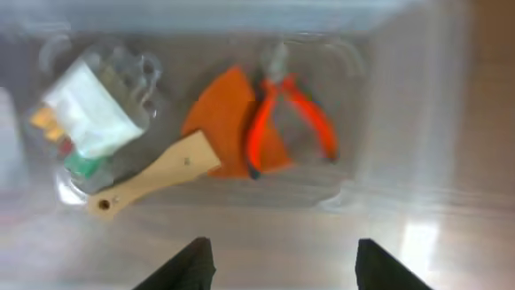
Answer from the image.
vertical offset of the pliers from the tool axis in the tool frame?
1.7 cm up
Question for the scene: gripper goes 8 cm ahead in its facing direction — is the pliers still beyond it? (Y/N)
Y
